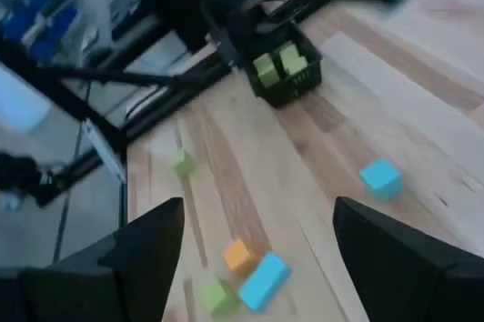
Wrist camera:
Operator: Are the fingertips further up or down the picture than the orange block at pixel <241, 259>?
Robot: Up
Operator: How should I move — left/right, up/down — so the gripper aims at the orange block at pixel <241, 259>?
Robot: 0.0 inches to the left, then 6.6 inches down
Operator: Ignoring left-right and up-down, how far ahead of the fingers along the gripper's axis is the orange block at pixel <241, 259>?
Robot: 7.1 inches
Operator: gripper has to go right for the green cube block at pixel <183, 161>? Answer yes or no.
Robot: No
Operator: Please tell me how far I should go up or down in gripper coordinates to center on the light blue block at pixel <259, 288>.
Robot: 7.4 inches down
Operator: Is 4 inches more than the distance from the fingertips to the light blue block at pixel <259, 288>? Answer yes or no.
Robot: No
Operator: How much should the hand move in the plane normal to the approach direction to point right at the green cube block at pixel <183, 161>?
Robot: 3.7 inches to the left, then 4.7 inches down
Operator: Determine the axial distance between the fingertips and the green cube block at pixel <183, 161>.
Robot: 14.6 inches
